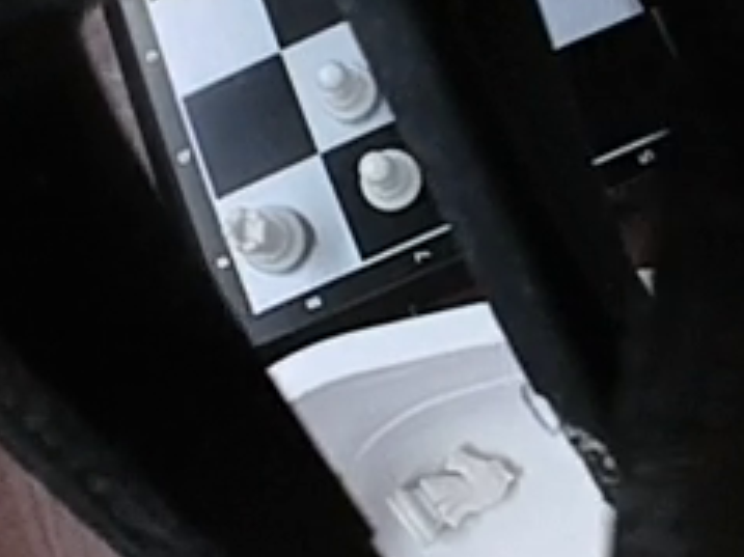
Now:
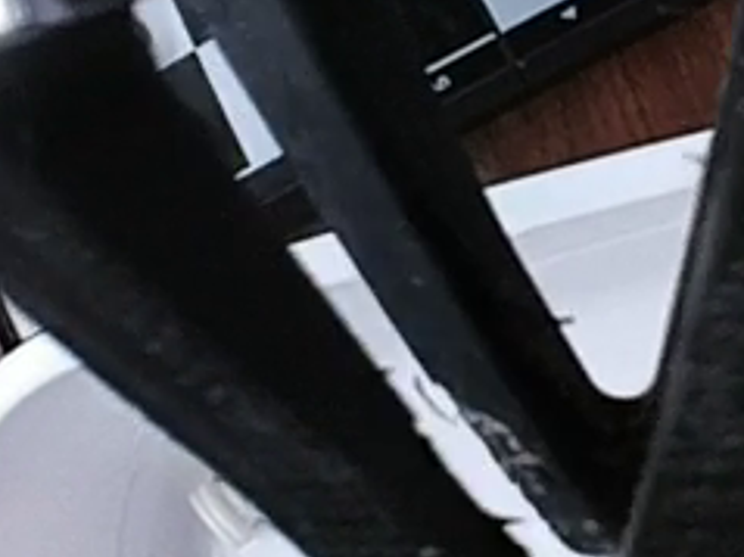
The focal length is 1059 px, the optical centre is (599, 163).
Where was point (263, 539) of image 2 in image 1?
[443, 543]
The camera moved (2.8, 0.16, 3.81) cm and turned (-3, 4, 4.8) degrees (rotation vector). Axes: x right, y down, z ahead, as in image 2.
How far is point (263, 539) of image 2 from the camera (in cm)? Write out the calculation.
Same point in image 1: (443, 543)
Lens distortion: too large to triangulate
Depth ≈ 23.3 cm
